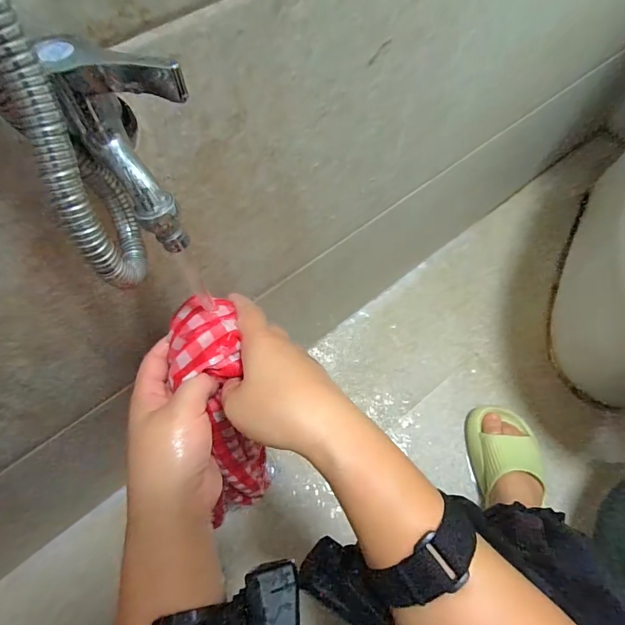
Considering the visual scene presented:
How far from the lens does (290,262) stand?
0.469m

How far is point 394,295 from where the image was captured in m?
0.792

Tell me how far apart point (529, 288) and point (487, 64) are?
0.486 meters

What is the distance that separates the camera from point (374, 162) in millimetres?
414

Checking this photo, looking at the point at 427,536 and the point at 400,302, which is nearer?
the point at 427,536

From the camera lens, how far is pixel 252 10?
0.217 m

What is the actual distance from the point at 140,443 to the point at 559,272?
0.859 metres

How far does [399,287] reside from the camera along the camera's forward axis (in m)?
0.796

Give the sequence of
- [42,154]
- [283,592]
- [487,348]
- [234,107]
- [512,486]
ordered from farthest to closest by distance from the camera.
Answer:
[487,348] > [512,486] > [234,107] > [283,592] > [42,154]

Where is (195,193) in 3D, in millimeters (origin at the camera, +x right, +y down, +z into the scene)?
(-85, -86, 284)

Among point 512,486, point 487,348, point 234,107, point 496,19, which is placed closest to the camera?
point 234,107

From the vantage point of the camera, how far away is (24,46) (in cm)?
13.4

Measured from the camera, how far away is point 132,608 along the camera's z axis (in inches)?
8.04

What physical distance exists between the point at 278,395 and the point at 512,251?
772 millimetres

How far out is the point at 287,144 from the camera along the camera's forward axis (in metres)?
0.313

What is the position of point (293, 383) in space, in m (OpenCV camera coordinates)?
(-0.011, 0.042, 0.230)

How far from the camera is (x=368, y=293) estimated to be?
2.579ft

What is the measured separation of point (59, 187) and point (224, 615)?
23.6 cm

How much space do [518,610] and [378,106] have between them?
1.228 feet

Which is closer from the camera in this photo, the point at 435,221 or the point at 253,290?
the point at 253,290

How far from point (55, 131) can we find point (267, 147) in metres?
0.176

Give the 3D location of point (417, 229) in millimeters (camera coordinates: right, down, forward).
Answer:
(214, -169, 794)

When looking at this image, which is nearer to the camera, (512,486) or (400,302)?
(512,486)
